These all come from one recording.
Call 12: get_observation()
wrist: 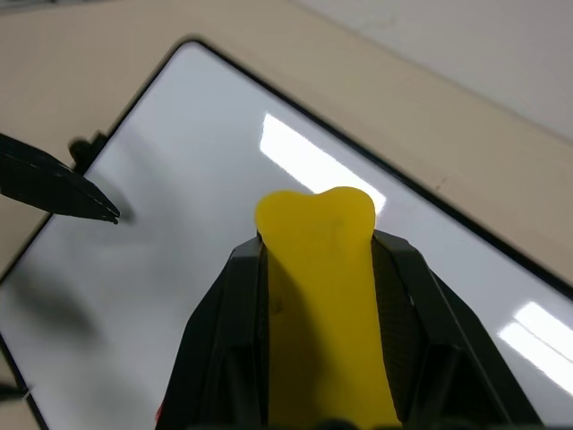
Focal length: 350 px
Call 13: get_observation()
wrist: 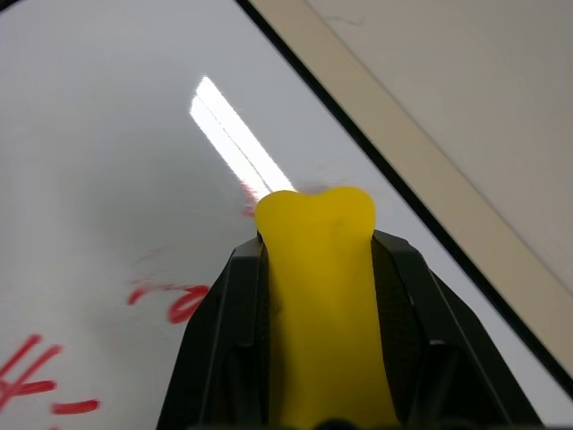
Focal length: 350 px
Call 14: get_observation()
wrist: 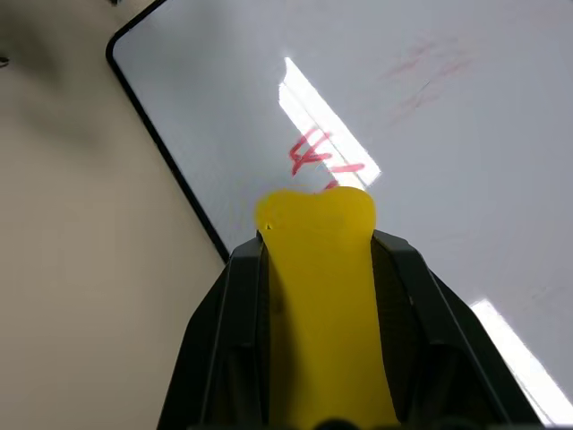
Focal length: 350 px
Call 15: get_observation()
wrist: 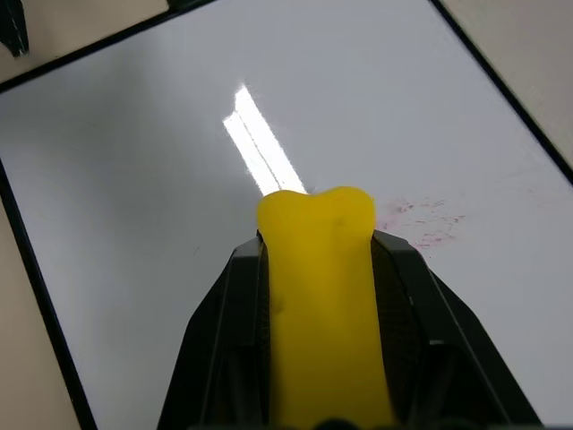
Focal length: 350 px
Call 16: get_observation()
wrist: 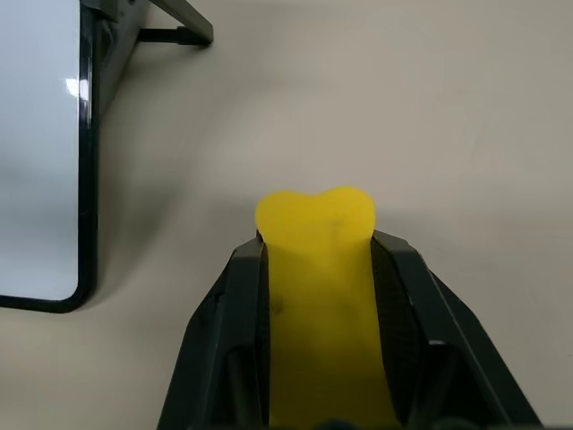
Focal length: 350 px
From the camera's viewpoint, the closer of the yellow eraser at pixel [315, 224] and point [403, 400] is point [403, 400].
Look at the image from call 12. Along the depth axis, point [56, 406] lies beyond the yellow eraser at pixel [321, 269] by 3.2 inches.
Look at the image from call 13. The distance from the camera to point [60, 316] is 4.5 inches.
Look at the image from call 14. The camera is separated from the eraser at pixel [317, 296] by 3.5 inches.
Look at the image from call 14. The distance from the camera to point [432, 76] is 6.4 inches.
